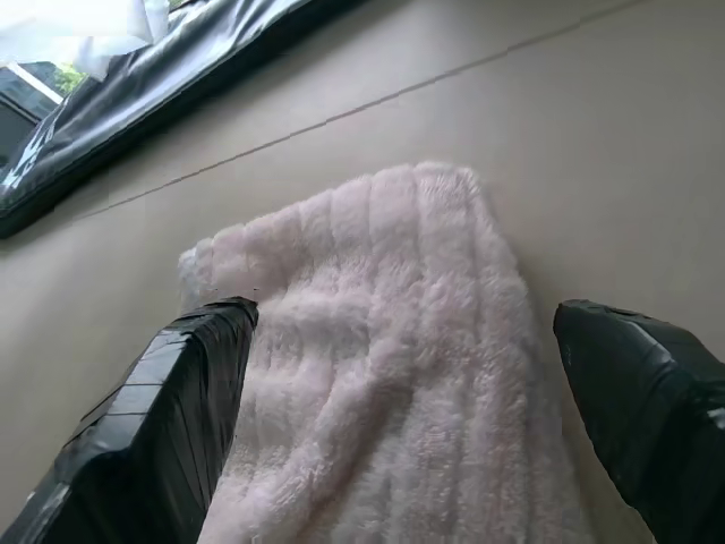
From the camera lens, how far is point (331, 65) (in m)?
0.26

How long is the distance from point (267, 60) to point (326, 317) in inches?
9.49

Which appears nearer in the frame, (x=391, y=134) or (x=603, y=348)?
(x=603, y=348)

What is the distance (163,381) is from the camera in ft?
0.20

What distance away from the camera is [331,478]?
3.94 inches

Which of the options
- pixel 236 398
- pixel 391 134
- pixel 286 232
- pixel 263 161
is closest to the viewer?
pixel 236 398

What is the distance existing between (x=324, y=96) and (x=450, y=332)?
0.621ft

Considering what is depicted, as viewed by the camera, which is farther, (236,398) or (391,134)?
(391,134)

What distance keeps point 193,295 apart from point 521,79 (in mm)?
148

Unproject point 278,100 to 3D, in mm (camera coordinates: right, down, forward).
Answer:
(-51, -109, 275)

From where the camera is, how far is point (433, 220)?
12.6cm

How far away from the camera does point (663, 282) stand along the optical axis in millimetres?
110

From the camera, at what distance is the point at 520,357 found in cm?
9.8

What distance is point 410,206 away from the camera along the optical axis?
0.13 meters

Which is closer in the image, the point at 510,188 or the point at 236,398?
the point at 236,398

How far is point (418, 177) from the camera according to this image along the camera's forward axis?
0.14 meters

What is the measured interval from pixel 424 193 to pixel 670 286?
6.7 centimetres

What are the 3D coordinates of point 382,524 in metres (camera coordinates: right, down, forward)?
(0.004, 0.051, 0.092)

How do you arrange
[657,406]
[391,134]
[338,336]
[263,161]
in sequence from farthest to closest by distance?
[263,161]
[391,134]
[338,336]
[657,406]

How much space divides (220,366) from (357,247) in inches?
2.67

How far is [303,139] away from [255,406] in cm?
16.0

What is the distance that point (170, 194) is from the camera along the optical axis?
311 millimetres

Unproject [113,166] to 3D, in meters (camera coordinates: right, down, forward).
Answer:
(-0.232, -0.103, 0.413)
